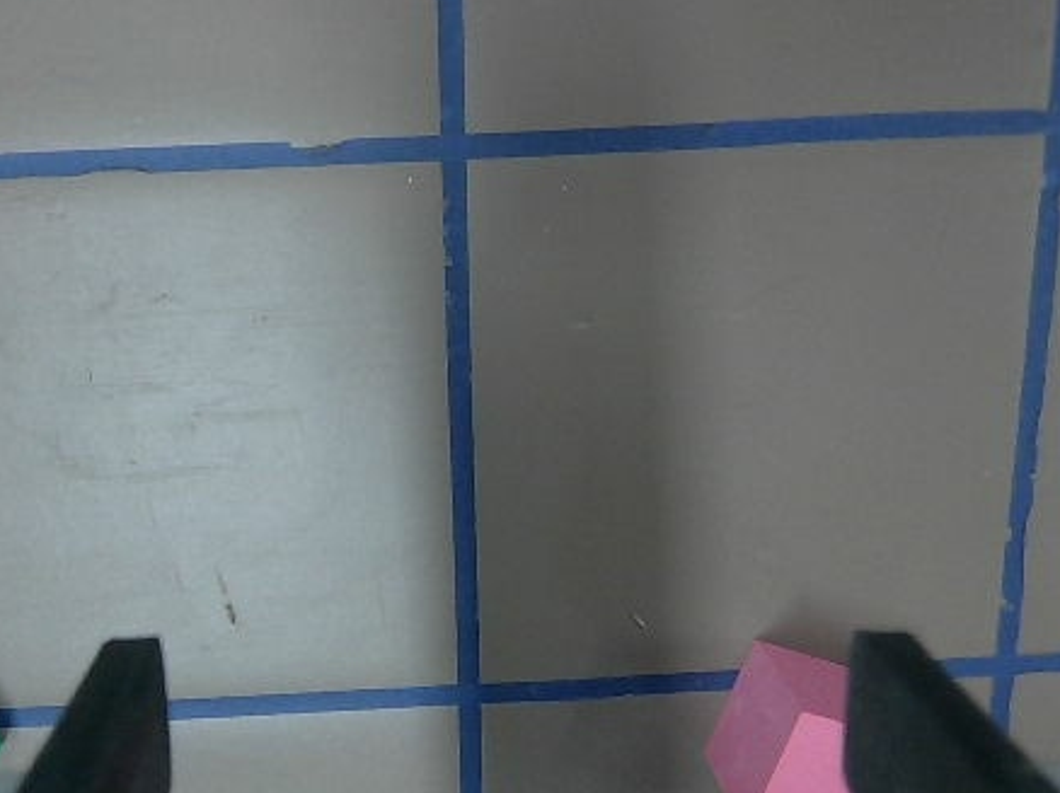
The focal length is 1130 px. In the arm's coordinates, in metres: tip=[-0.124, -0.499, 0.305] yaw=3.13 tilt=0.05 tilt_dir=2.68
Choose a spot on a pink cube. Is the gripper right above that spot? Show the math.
Pink cube: at (778, 743)
Spot straight below the gripper: (437, 309)
Gap right in the picture ≈ 0.132 m
Gap up in the picture ≈ -0.170 m
Picture right, in the arm's axes = (cos(yaw), sin(yaw)) = (cos(3.13), sin(3.13)) = (-1.000, 0.012)
Picture up, in the arm's axes = (-sin(yaw), cos(yaw)) = (-0.012, -1.000)
Move = gap right · picture right + gap up · picture up = 0.132 · (-1.000, 0.012) + (-0.170) · (-0.012, -1.000) = (-0.130, 0.172) m
New position = tip + move = (-0.124, -0.499) + (-0.130, 0.172) = (-0.254, -0.327) m
Distance to move = √((-0.130)² + 0.172²) = 0.216 m
Lined up (within 0.02 m)? 0.216 ≥ 0.02, so no
